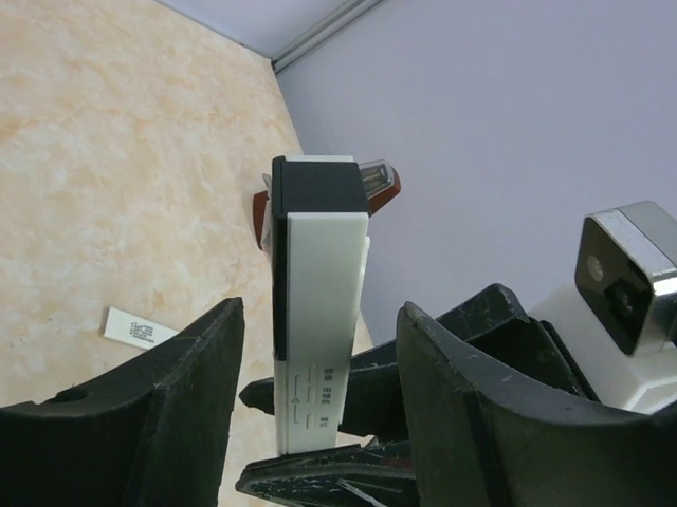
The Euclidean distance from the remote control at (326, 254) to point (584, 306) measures 0.13 metres.
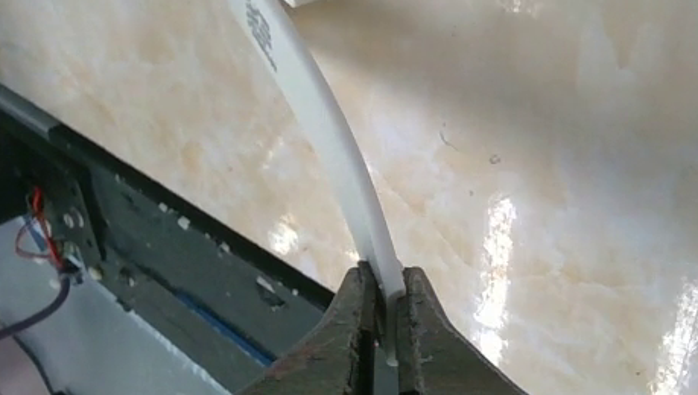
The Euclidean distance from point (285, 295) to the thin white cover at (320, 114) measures 0.16 metres.
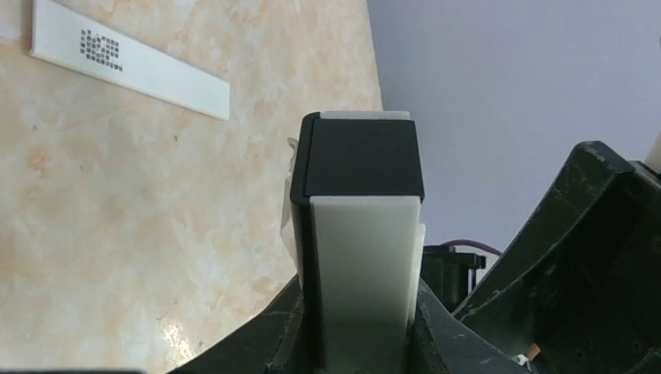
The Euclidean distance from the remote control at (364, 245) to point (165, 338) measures 0.26 metres.
